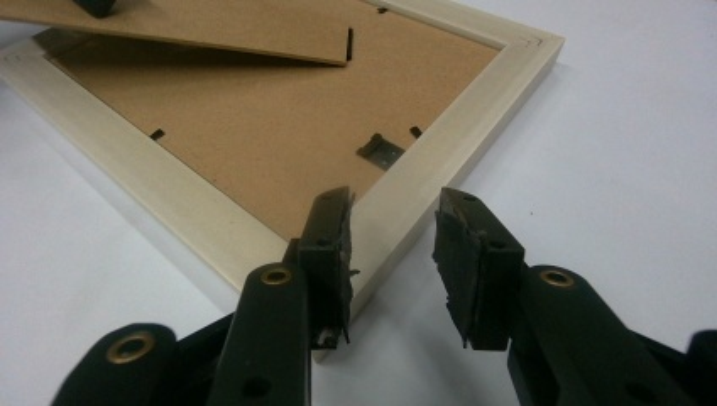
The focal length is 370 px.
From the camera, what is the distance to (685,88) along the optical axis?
19.6cm

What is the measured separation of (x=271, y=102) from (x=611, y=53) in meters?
0.201

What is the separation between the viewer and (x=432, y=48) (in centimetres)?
21.1

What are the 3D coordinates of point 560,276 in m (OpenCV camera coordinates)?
(0.038, 0.014, 0.069)

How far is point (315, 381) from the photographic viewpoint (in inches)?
4.84

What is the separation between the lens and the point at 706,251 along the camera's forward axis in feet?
0.470

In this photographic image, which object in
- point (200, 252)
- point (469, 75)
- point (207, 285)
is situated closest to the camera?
point (200, 252)

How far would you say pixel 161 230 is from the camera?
159 millimetres

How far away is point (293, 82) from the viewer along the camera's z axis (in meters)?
0.198

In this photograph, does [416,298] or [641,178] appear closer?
[416,298]

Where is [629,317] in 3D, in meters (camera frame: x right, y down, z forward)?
(0.098, 0.041, 0.131)

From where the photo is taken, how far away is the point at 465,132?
164mm

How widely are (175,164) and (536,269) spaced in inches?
5.82

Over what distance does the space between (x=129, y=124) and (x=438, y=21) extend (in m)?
0.180

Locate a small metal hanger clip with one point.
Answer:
[381,151]

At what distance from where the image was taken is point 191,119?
0.606 feet

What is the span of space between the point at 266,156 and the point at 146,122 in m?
0.071

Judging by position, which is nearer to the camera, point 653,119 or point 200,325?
point 200,325
